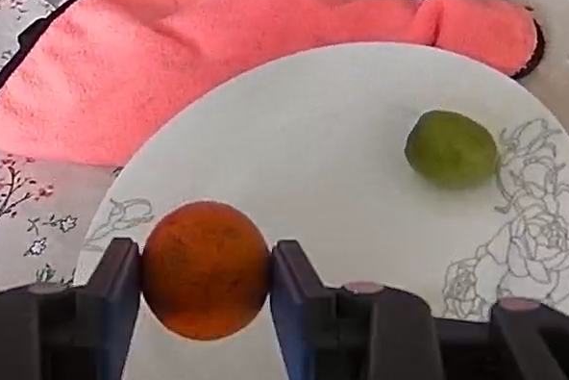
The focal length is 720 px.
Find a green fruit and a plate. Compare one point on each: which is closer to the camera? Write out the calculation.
Green fruit: pixel (452, 149), depth: about 24.9 cm
Plate: pixel (308, 135), depth: about 30.8 cm
Compare the depths: 24.9 < 30.8
Answer: green fruit
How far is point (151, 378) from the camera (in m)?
0.25
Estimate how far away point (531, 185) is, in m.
0.24
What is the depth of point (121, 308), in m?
0.11
